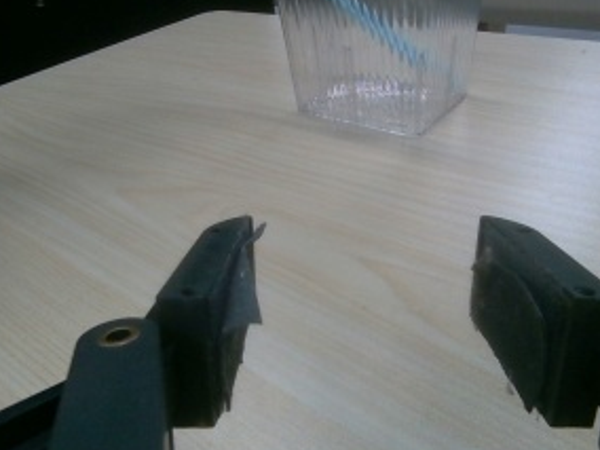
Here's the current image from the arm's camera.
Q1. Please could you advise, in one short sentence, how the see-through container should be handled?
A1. Grip it gently by its sides and keep it upright so that nothing inside spills out.

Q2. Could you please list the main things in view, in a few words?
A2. Clear ribbed container, blue striped item, wooden table, black gripper jaws

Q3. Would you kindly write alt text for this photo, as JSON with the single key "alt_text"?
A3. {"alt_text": "Two black gripper jaws open above a pale wood-grain table, with a clear ribbed container holding something blue behind them."}

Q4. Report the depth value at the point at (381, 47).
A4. About 25.8 centimeters.

